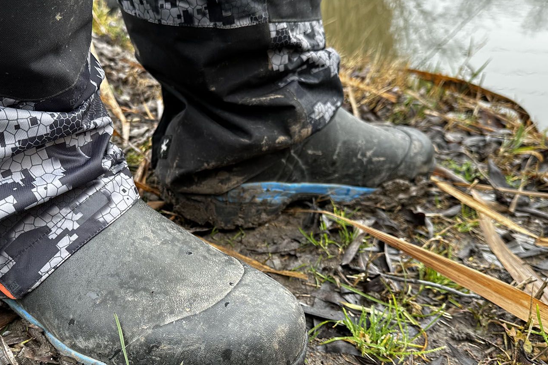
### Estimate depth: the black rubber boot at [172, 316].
roughly 440 mm

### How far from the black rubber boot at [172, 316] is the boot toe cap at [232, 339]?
roughly 40 mm

